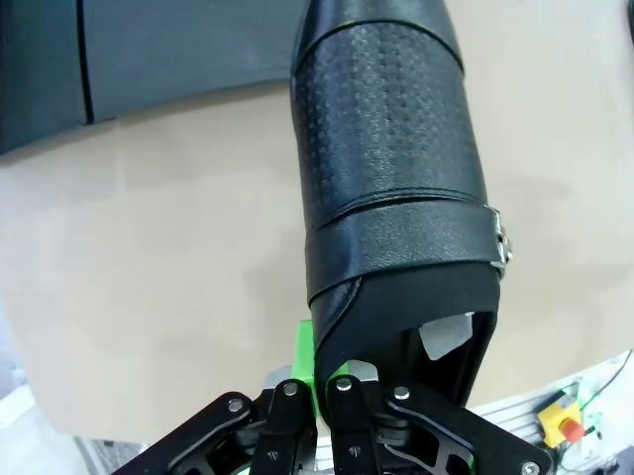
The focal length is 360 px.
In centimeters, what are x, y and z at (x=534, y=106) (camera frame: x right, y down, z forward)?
(24.8, -15.7, 34.1)

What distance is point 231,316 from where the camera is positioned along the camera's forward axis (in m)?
0.359

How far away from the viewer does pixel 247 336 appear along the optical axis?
0.362 meters

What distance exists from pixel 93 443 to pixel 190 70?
1874 millimetres

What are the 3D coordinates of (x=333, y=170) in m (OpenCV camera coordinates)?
(0.005, -0.026, 0.127)

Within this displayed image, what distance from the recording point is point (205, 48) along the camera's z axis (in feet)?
0.853

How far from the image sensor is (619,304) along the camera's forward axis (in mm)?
374

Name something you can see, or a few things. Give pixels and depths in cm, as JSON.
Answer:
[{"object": "stand", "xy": [179, 50], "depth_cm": 25.8}]

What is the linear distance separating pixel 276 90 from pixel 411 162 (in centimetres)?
25.8

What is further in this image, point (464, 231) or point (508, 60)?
point (508, 60)

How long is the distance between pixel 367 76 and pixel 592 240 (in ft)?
1.346

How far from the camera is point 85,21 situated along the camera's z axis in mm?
237

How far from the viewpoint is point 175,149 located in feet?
1.106

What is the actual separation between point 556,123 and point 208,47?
0.382 m

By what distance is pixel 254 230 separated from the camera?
349 mm

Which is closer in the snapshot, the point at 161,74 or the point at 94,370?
the point at 161,74

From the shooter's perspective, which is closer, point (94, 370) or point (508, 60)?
point (508, 60)

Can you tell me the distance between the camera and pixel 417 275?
0.112 m
